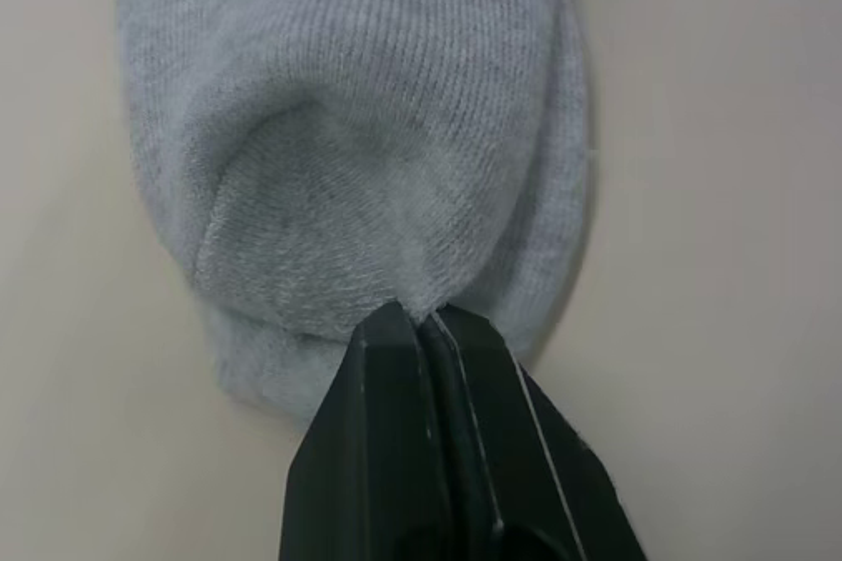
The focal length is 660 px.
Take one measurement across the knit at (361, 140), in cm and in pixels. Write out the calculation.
True span ≈ 7.3 cm
Endpoints: (134, 146), (585, 136)
Apparent span = √((585 − 134)² + (146 − 136)²) = 451 px
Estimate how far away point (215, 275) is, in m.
0.101
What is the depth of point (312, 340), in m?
0.098
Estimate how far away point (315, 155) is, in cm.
9.7
